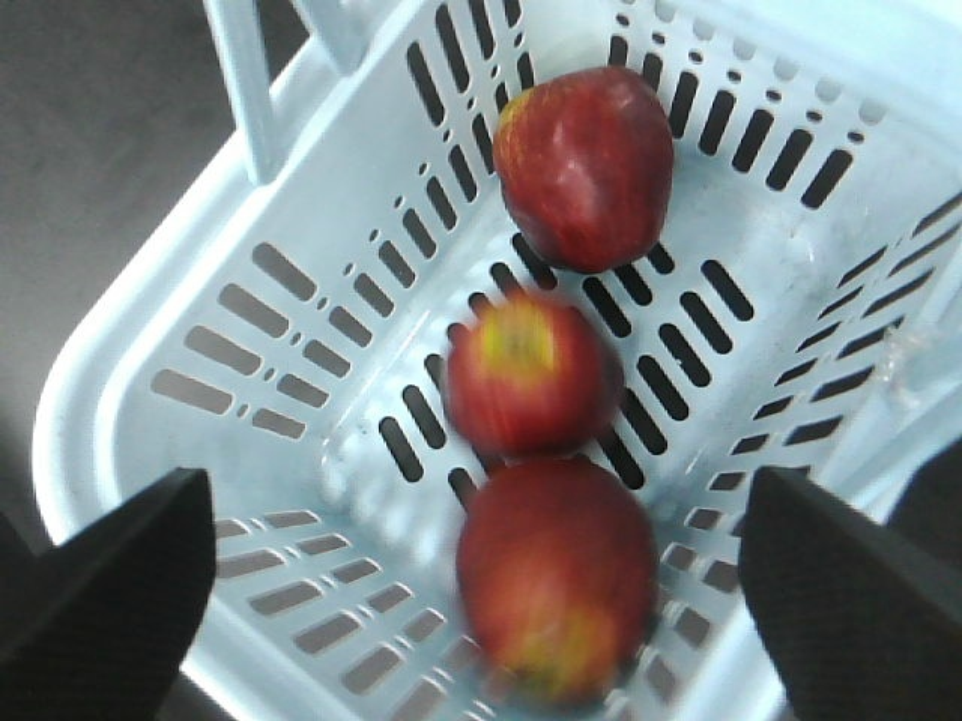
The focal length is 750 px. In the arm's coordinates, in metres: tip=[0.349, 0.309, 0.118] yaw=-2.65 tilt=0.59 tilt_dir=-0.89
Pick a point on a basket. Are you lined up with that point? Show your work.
Basket: at (265, 349)
Spot straight below the gripper: (530, 511)
Gap right in the picture ≈ -0.095 m
Gap up in the picture ≈ 0.056 m
Picture right, in the arm's axes = (cos(yaw), sin(yaw)) = (cos(-2.65), sin(-2.65)) = (-0.882, -0.472)
Picture up, in the arm's axes = (-sin(yaw), cos(yaw)) = (0.472, -0.882)
Move = gap right * picture right + gap up * picture up = -0.095 * (-0.882, -0.472) + 0.056 * (0.472, -0.882) = (0.110, -0.005) m
New position = tip + move = (0.349, 0.309) + (0.110, -0.005) = (0.459, 0.304) m
Distance to move = sqrt(0.110^2 + (-0.005)^2) = 0.110 m
Lined up (within 0.02 m)? 0.110 >= 0.02, so no
